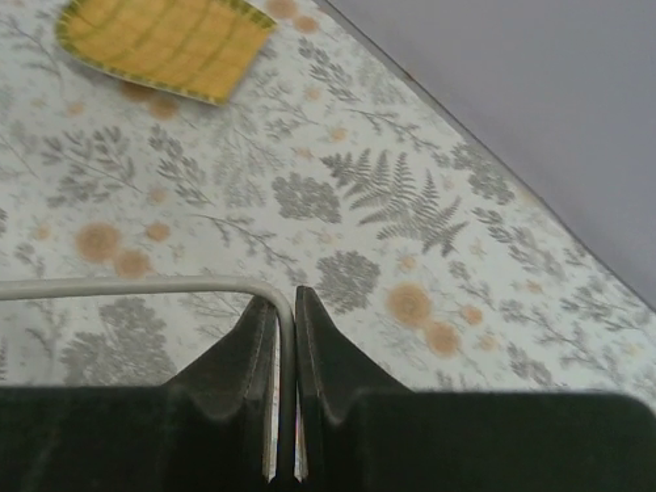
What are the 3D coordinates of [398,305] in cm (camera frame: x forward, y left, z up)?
(47.2, -6.3, -5.3)

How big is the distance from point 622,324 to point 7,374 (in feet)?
1.77

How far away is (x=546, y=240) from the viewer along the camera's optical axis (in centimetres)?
52.1

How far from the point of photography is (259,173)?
1.670 feet

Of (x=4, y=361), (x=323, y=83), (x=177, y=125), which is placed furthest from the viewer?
(x=323, y=83)

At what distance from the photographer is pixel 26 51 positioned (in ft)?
1.75

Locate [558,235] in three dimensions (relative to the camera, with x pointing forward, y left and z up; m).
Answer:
(0.526, -0.228, 0.011)

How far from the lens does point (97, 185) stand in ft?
1.57

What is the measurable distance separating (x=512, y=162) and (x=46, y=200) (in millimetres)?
472

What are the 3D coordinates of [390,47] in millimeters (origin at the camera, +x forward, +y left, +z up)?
(604, -73, 232)

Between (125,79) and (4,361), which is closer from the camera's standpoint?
(4,361)

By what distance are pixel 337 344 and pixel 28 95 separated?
54.8 cm

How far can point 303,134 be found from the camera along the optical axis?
53.6 cm

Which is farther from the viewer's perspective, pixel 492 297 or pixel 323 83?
pixel 323 83

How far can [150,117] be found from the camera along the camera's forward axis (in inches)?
20.44

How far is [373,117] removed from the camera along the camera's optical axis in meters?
0.56

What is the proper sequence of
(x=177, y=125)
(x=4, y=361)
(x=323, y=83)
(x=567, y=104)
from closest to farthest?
(x=4, y=361) < (x=567, y=104) < (x=177, y=125) < (x=323, y=83)

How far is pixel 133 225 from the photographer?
46.8 cm

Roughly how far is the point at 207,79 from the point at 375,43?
0.22 metres

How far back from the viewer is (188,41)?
0.55 metres

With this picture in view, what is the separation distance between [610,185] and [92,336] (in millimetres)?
480

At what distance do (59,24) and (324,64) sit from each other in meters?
0.28
